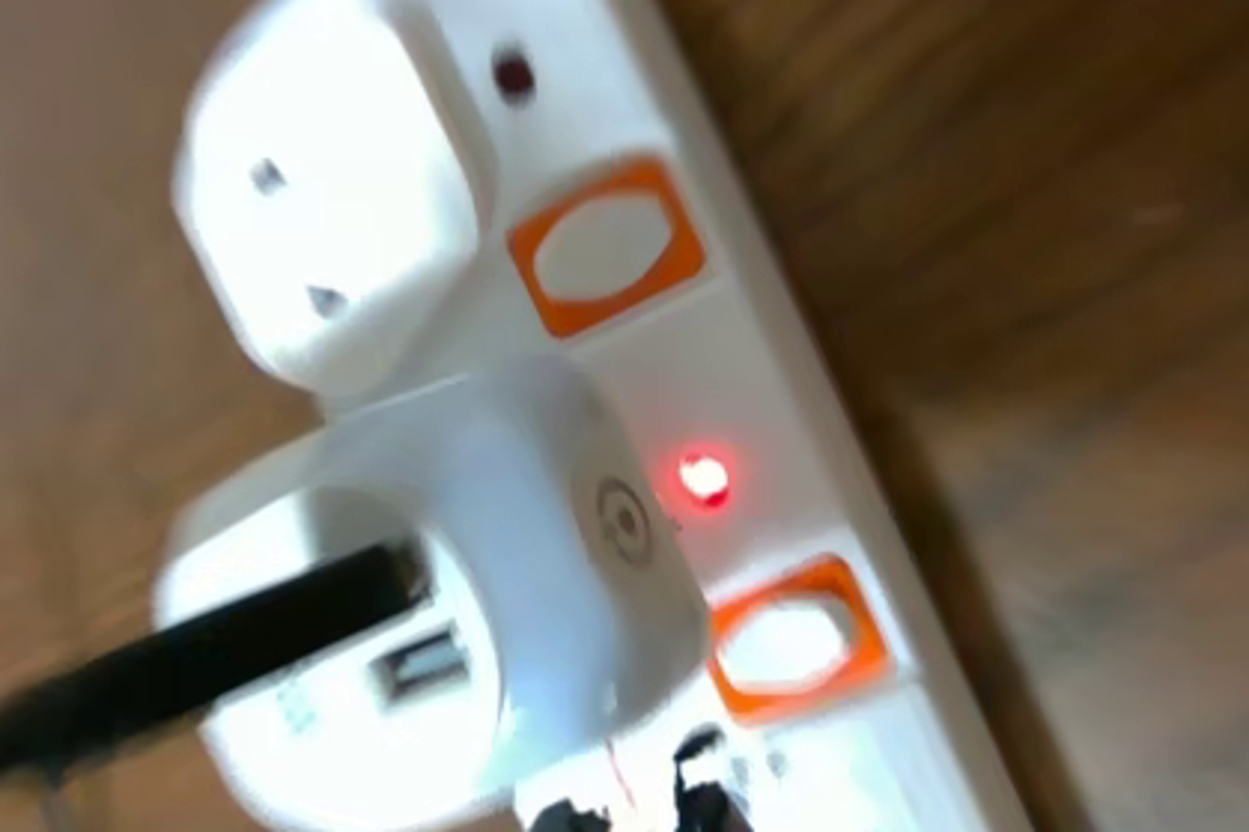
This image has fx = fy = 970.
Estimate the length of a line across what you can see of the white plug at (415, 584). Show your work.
Real size ≈ 4.5 cm
Edge pixels: (334, 422), (514, 782)
Apparent size = √((514 − 334)² + (782 − 422)²) = 402 px
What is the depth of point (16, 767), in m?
0.08
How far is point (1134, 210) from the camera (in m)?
0.11
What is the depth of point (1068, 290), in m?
0.12
